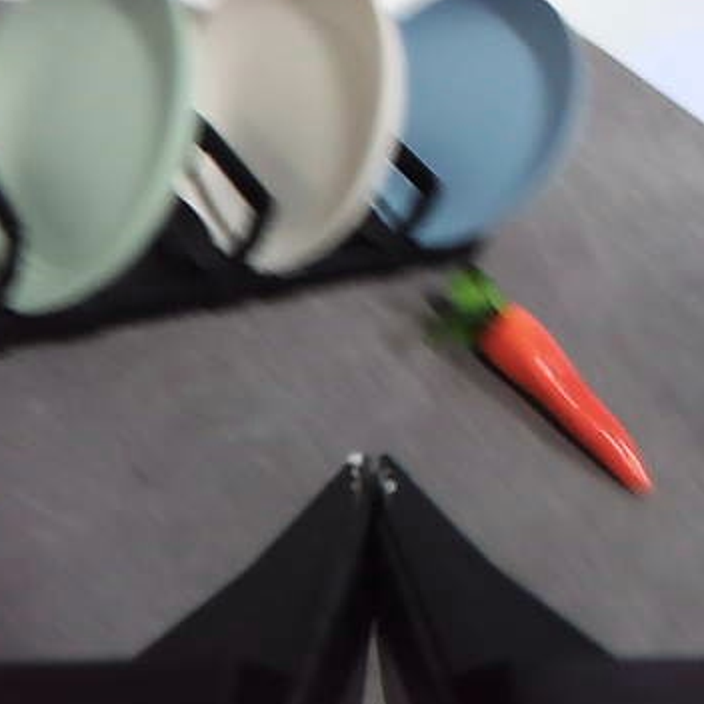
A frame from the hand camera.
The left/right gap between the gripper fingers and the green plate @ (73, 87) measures 7 in left.
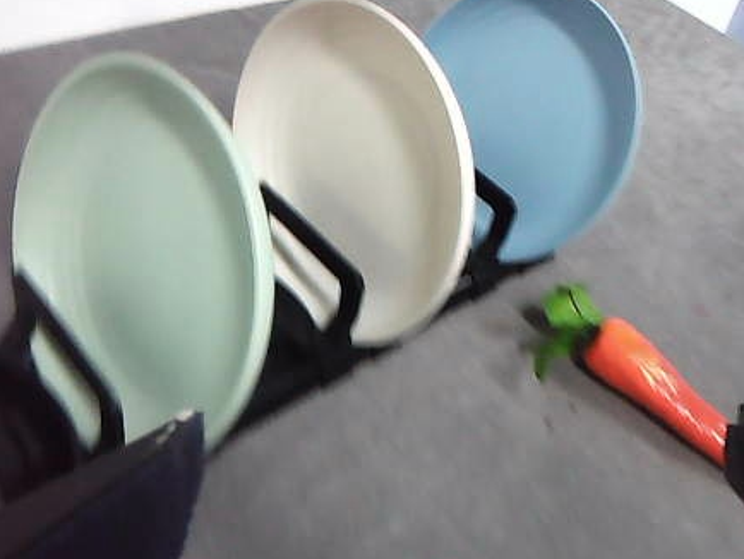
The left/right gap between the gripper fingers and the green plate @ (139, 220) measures 7 in left.
